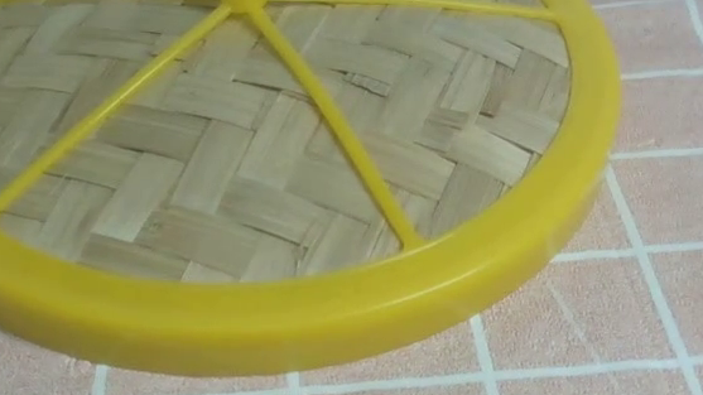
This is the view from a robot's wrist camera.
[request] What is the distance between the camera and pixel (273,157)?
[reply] 32.4 centimetres
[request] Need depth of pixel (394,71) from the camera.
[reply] 35.2 centimetres
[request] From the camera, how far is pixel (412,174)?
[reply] 32.0 centimetres
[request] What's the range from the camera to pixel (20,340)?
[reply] 30.5 centimetres
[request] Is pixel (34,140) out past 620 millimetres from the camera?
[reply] no
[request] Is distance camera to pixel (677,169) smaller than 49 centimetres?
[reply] yes
